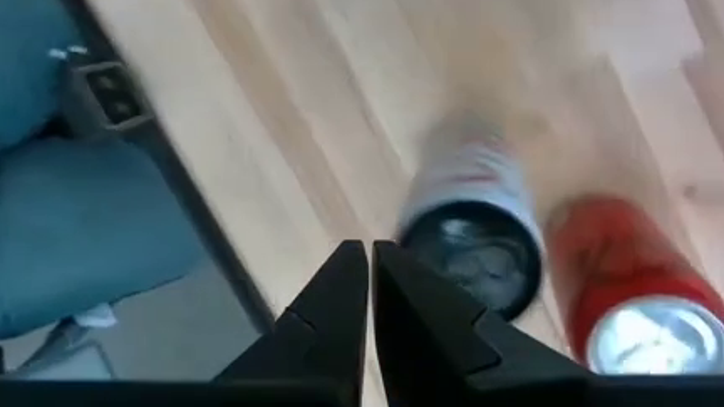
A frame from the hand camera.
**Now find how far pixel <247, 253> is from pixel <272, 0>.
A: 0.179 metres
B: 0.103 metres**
A: 0.179 metres

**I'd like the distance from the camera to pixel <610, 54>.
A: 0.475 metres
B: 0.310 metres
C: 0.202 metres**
B: 0.310 metres

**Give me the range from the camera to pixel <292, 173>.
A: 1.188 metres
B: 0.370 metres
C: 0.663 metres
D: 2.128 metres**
B: 0.370 metres

